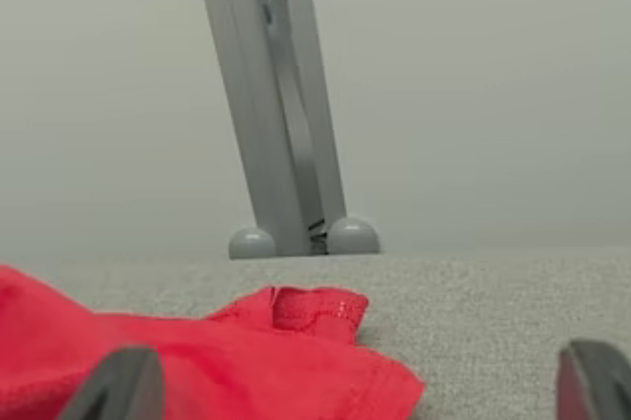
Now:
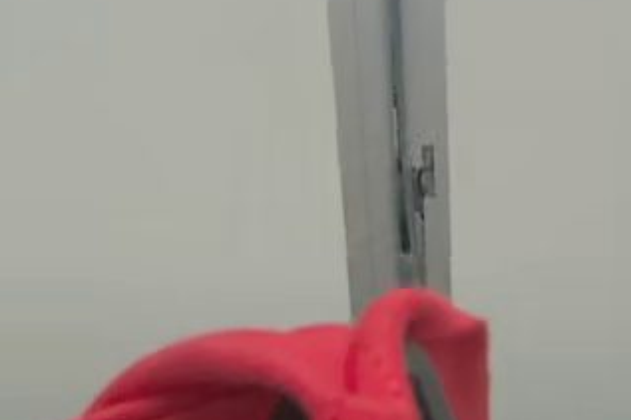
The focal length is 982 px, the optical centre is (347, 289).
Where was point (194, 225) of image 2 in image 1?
out of view
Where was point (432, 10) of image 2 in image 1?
out of view
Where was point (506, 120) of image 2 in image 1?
out of view
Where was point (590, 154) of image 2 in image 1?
out of view
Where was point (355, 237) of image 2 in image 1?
out of view
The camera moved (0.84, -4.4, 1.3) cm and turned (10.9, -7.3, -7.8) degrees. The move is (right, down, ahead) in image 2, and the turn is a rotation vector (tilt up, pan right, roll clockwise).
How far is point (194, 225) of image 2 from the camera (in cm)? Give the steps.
Same point in image 1: out of view, so can't triangulate
Depth ~ 72.5 cm
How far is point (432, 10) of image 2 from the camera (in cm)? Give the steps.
Same point in image 1: out of view, so can't triangulate
Depth ~ 62.2 cm
